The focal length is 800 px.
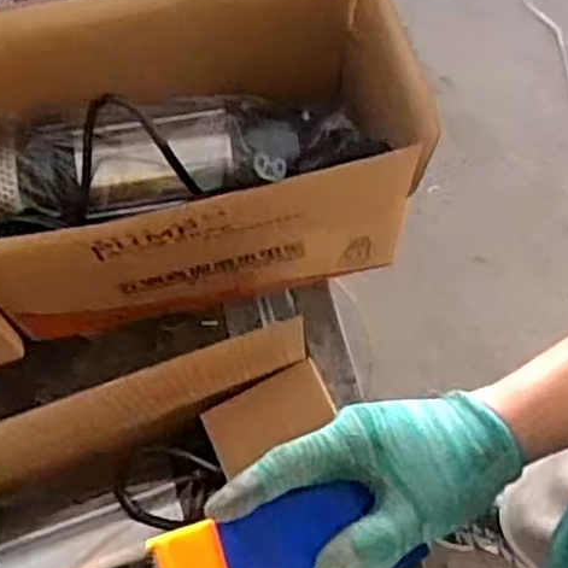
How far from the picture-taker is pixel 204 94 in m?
0.702

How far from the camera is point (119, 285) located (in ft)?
2.043

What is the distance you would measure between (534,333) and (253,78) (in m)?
0.857

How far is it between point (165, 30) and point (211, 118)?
8.8 cm

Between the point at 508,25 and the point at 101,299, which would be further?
the point at 508,25

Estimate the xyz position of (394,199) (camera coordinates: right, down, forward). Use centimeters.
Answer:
(8.4, -6.4, 60.3)

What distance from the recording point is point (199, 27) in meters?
0.627

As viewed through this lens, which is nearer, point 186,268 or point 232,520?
point 232,520

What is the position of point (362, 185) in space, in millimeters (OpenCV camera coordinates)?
(56, -70, 564)

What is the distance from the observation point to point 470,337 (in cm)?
138.9

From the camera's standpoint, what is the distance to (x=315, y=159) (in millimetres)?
681

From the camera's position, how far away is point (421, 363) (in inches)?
54.51

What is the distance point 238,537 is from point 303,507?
0.126ft

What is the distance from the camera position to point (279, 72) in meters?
0.698

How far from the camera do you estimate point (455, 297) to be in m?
1.434

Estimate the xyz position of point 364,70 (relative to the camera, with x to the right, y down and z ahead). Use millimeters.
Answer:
(73, -193, 710)

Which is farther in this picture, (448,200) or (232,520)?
(448,200)

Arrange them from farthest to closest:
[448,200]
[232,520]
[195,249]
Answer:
[448,200], [195,249], [232,520]

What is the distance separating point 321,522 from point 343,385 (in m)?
0.263

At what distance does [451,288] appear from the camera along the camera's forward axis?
4.757 feet

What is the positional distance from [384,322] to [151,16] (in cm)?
88.7

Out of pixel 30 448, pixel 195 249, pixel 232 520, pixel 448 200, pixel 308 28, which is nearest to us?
pixel 232 520

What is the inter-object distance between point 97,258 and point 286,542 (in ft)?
0.786
